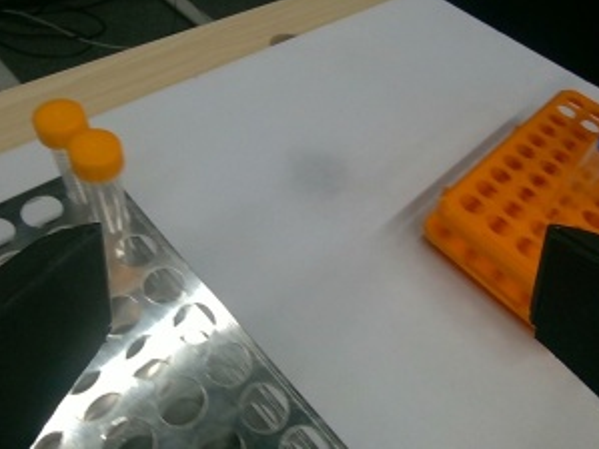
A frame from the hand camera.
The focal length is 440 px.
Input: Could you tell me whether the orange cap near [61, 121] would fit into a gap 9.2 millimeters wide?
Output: No
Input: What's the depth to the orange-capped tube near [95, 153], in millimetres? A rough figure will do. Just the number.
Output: 173
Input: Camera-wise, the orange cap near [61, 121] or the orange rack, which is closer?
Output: orange cap
